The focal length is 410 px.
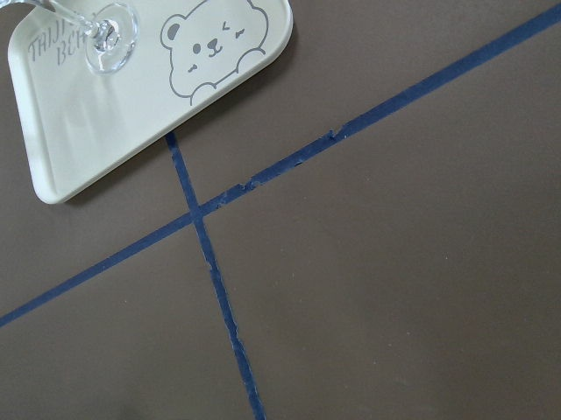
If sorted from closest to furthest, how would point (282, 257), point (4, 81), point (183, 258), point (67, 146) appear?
1. point (282, 257)
2. point (183, 258)
3. point (67, 146)
4. point (4, 81)

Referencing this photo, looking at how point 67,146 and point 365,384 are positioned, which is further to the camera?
point 67,146

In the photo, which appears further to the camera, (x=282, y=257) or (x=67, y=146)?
(x=67, y=146)

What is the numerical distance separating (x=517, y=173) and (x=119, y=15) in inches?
14.73

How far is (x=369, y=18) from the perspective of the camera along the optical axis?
0.285 meters

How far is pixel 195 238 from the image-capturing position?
0.334 metres

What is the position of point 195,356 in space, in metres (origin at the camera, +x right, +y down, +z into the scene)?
(-0.069, 0.119, 0.324)

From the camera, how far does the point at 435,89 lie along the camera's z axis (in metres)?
0.261

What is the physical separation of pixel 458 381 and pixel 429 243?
0.083 meters

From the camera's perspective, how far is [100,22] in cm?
40.0

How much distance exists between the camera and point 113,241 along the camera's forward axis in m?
0.375

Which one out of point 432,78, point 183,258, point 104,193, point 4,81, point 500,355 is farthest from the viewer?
point 4,81

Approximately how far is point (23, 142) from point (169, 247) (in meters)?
0.246

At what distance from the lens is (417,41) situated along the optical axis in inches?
10.58

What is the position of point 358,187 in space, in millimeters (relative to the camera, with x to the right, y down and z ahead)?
(52, -14, 278)

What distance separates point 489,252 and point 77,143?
37.9cm

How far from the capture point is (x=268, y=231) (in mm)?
305

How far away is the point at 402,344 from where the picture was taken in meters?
0.256

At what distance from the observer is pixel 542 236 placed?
22.8cm

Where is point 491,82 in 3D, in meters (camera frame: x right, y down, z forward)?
(0.128, -0.077, 0.247)

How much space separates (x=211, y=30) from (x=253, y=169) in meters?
0.130

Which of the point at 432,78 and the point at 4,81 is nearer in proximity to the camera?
the point at 432,78

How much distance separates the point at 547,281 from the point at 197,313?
0.796ft
